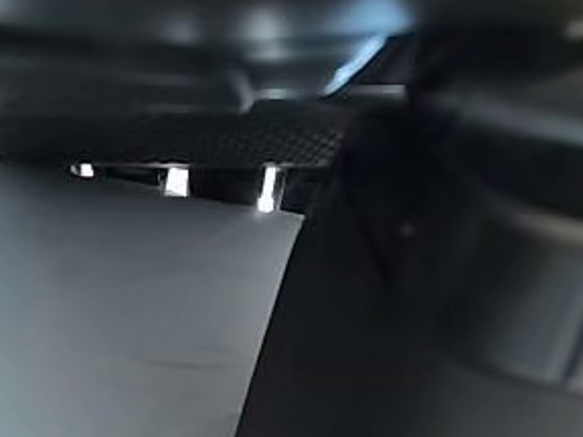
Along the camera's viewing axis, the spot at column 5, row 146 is 0.079 metres out.
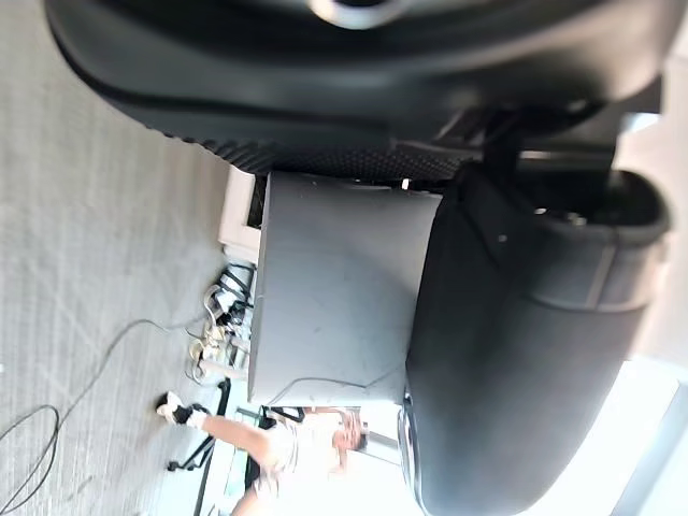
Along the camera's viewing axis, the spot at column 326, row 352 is 0.081 metres out.
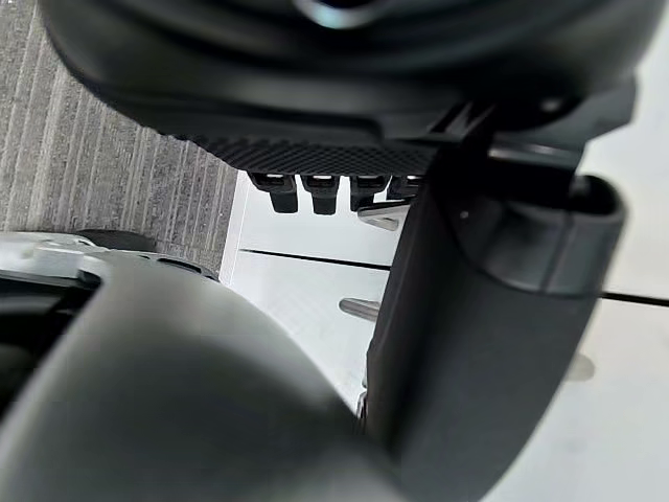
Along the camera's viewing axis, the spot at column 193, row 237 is 0.572 metres out.
